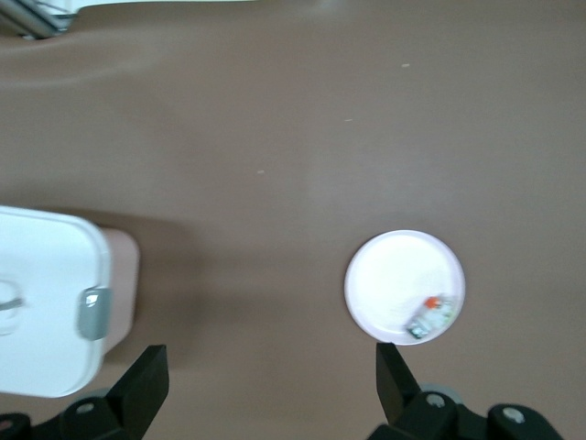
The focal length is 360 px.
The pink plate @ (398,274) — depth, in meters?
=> 0.576 m
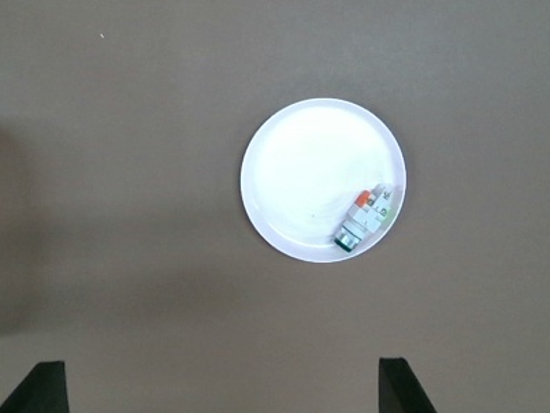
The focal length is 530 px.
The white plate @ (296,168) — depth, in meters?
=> 0.603 m
